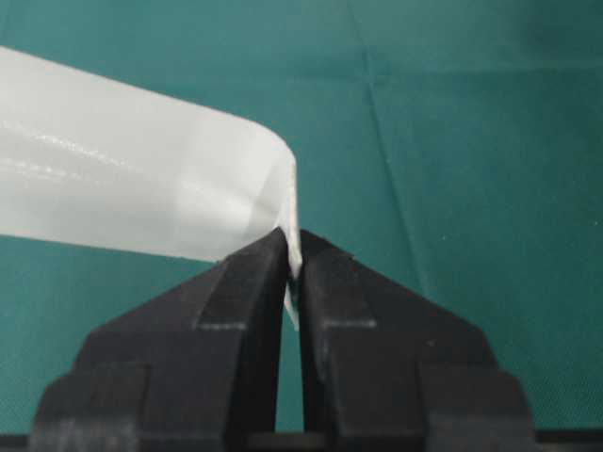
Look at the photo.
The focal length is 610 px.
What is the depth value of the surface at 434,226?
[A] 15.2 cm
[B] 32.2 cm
B
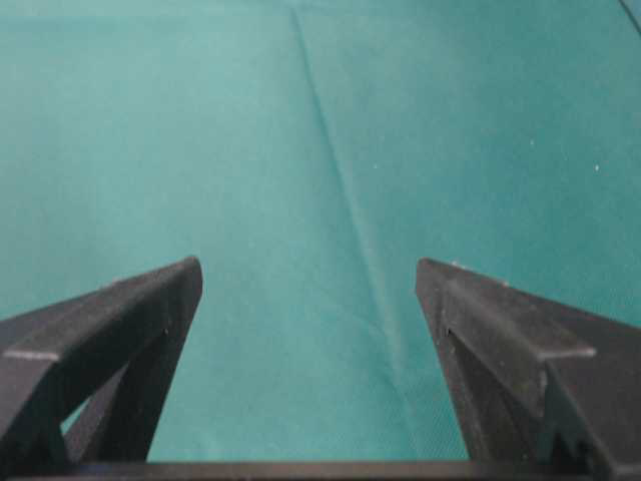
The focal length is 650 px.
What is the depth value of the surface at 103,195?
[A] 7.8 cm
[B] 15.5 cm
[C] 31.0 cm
C
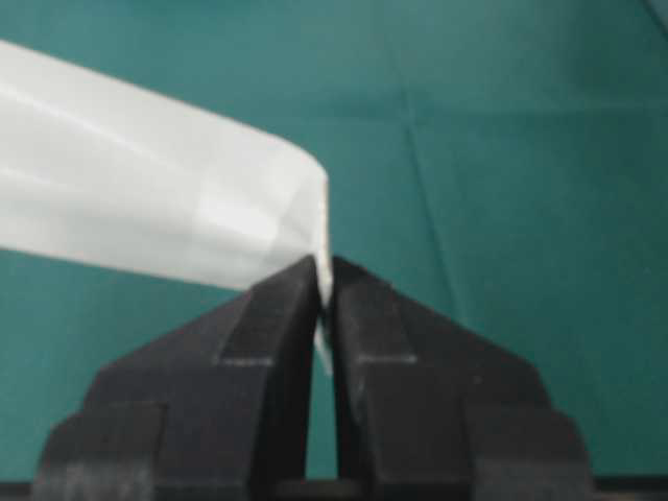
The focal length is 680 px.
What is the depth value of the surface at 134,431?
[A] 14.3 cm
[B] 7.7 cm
B
